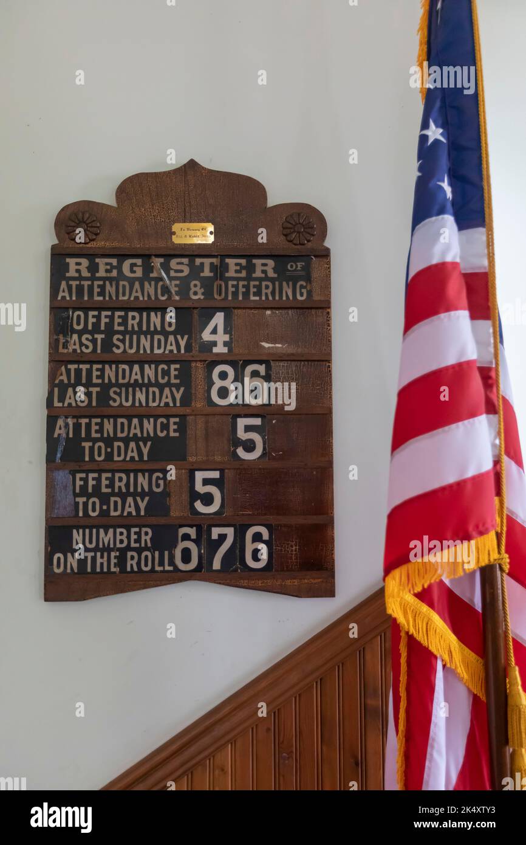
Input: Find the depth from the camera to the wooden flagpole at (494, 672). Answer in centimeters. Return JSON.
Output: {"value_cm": 152.8}
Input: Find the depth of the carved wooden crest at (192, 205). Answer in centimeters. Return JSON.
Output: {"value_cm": 199.6}
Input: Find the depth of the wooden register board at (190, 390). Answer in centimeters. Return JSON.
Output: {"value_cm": 195.5}
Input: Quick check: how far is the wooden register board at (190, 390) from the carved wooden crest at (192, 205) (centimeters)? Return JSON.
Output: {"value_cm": 38.4}
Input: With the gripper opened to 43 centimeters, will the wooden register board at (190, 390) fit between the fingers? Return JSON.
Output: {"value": false}
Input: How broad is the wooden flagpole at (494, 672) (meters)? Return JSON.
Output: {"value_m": 0.029}
